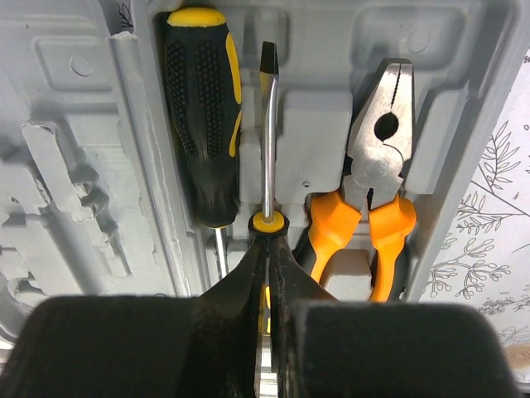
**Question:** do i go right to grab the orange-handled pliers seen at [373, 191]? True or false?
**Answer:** True

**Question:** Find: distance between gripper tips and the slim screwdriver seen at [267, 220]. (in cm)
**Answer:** About 2.2 centimeters

